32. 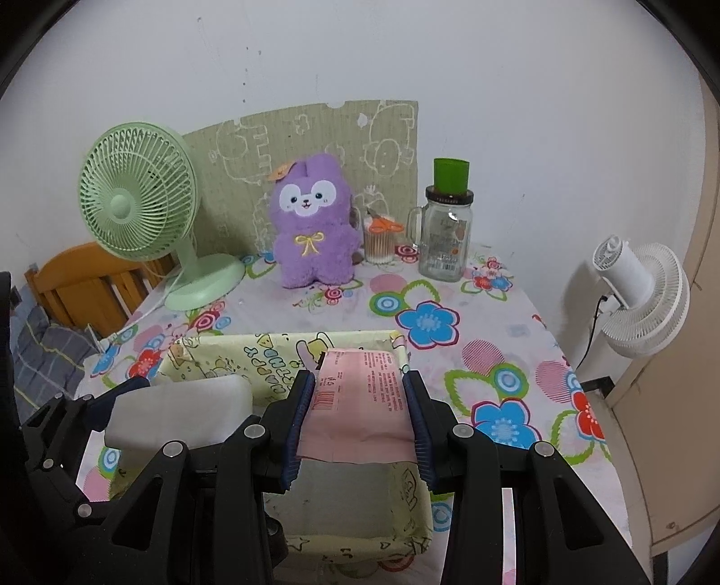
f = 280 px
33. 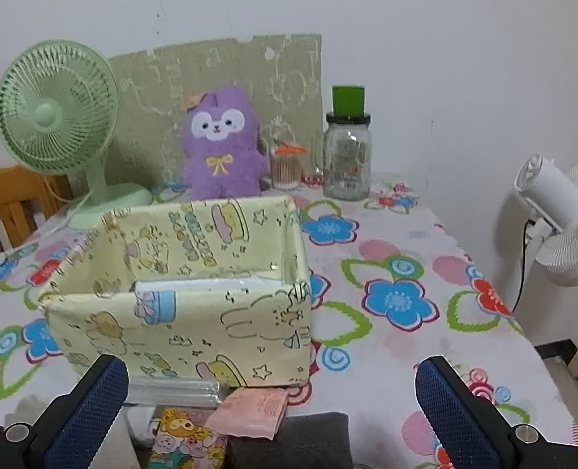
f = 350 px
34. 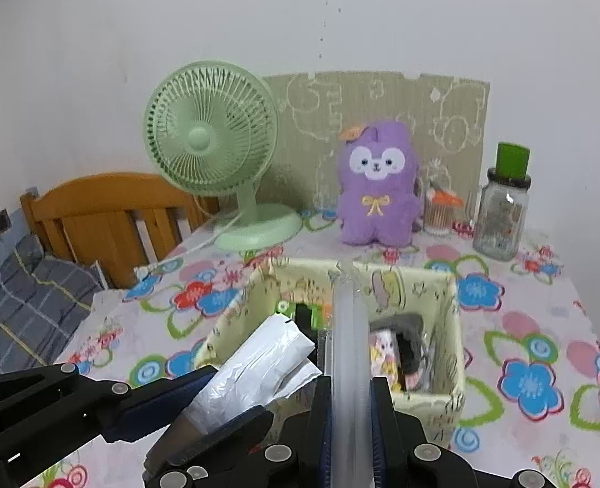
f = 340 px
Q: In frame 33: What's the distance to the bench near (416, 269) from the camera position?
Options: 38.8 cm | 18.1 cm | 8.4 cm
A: 38.8 cm
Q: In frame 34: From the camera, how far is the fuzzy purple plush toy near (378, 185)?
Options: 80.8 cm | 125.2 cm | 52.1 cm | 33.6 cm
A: 52.1 cm
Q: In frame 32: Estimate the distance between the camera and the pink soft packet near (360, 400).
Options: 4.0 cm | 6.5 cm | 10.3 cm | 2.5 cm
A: 10.3 cm
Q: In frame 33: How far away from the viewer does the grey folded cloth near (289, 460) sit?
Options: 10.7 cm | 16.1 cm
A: 16.1 cm
